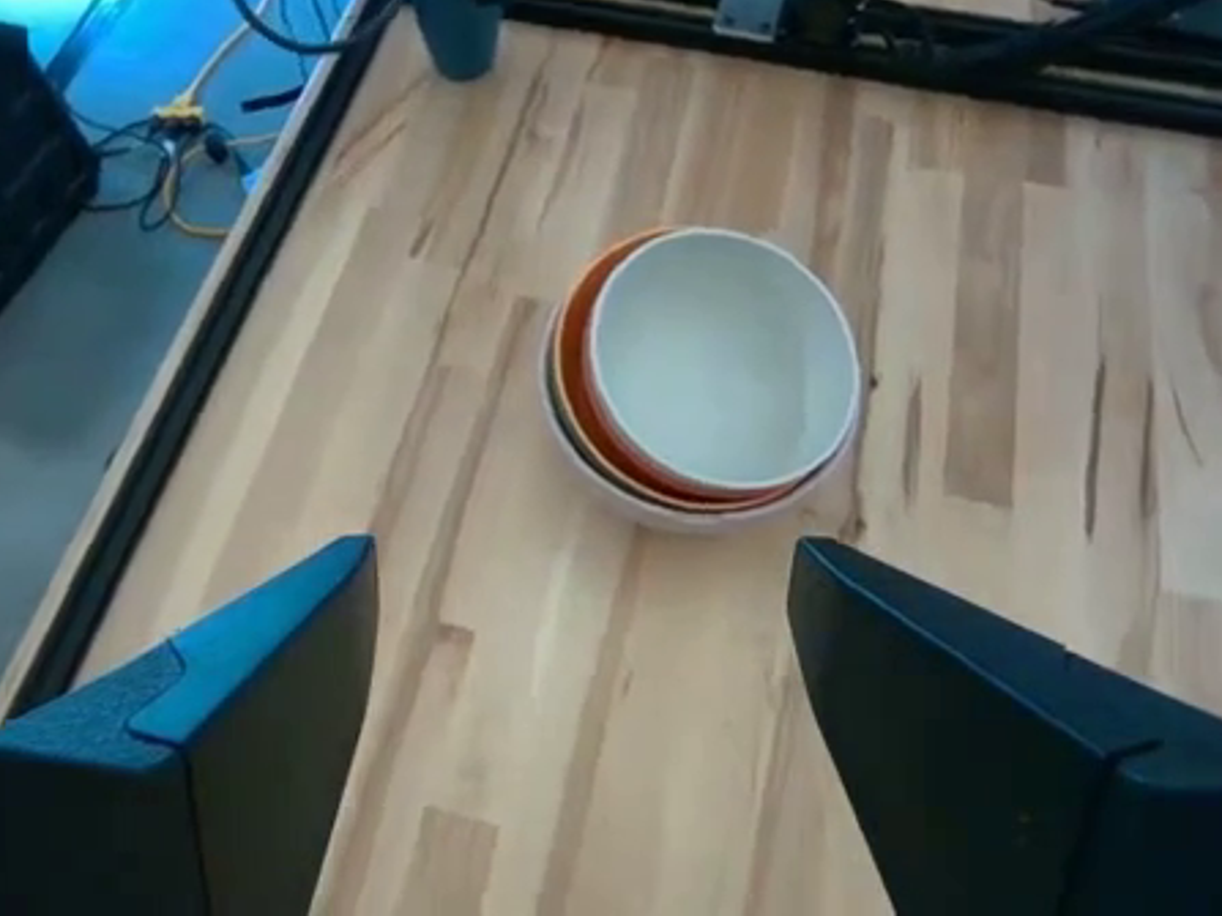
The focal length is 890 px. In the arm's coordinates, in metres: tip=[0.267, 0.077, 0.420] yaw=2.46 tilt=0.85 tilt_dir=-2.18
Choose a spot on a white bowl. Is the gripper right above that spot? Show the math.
White bowl: pixel (723, 367)
Where the gripper would land: (577, 844)
Offset right in the image ≈ 0.093 m
Offset up in the image ≈ 0.242 m
Image right, in the arm's axes = (cos(yaw), sin(yaw)) = (cos(2.46), sin(2.46)) = (-0.777, 0.630)
Image up, in the arm's axes = (-sin(yaw), cos(yaw)) = (-0.630, -0.777)
Move = offset right × image right + offset up × image up = 0.093 × (-0.777, 0.630) + 0.242 × (-0.630, -0.777) = (-0.225, -0.129) m
Target = tip + move = (0.267, 0.077) + (-0.225, -0.129) = (0.042, -0.052) m
Length of the move = √((-0.225)² + (-0.129)²) = 0.259 m
Lined up (within 0.02 m)? 0.259 ≥ 0.02, so no
